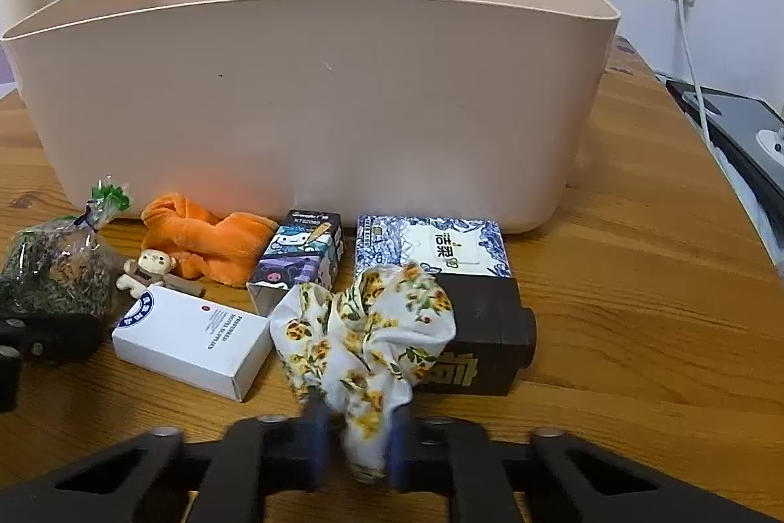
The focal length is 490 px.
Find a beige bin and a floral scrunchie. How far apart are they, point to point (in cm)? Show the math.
Beige bin: pixel (352, 78), depth: about 17.0 cm
Floral scrunchie: pixel (366, 342), depth: about 12.7 cm
Offset across the image: about 9.1 cm
Depth offset = 17.0 - 12.7 = 4.3 cm
Straight-line distance = sqrt(offset across the image^2 + depth offset^2) = sqrt(9.1^2 + 4.3^2) = 10.1 cm
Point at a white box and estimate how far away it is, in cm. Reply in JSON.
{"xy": [198, 342], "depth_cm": 17.2}
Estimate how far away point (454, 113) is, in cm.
17.9
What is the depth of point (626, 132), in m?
0.336
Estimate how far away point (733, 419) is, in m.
0.159
